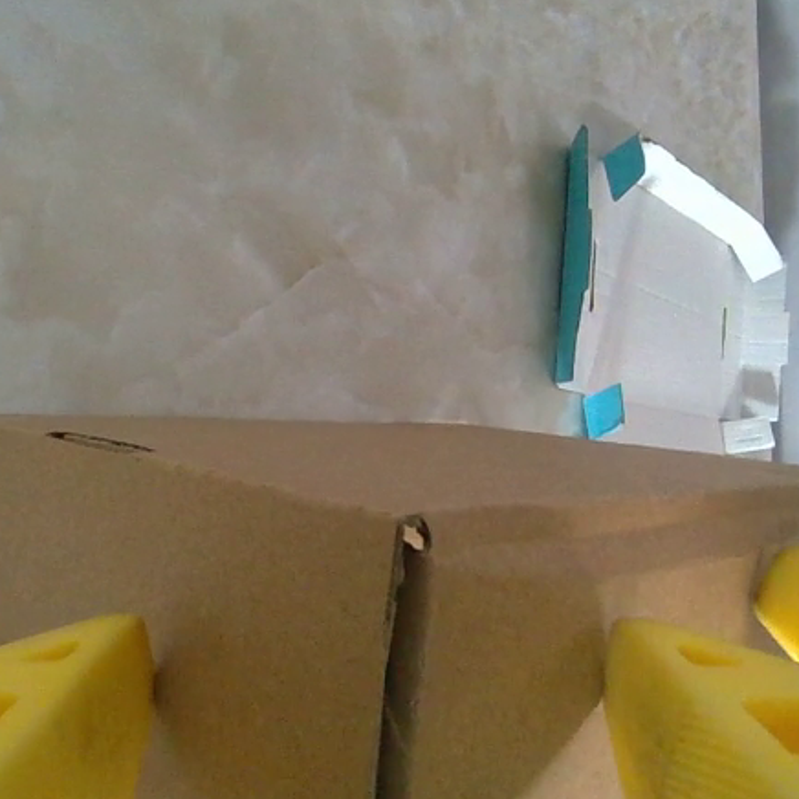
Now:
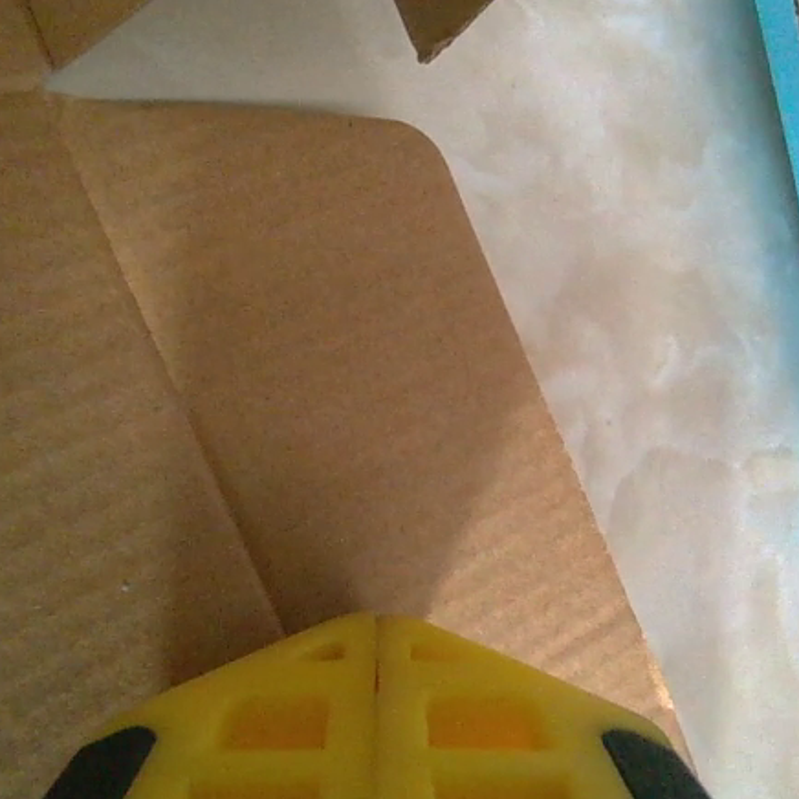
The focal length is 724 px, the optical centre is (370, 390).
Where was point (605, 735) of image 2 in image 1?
on the gripper
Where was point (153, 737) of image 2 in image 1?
on the gripper
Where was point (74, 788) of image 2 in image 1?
on the gripper
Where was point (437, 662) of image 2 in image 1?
on the gripper
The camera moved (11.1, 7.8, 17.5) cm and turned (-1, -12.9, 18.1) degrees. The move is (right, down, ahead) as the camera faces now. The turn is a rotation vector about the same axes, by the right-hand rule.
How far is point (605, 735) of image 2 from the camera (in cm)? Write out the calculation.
In image 1: it moves with the camera, so can't triangulate
Depth ≈ 6.3 cm
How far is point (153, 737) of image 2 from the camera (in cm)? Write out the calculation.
In image 1: it moves with the camera, so can't triangulate
Depth ≈ 6.3 cm
